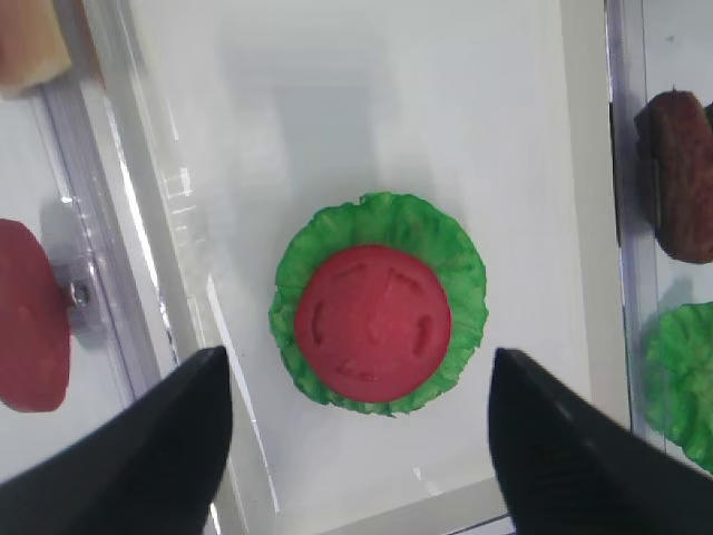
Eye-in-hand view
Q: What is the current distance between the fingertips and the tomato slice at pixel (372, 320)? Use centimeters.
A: Around 16.3 centimeters, I'd say.
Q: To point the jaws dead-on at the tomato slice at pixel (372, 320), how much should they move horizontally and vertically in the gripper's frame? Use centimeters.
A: Move 0.8 centimeters to the right and 7.1 centimeters down.
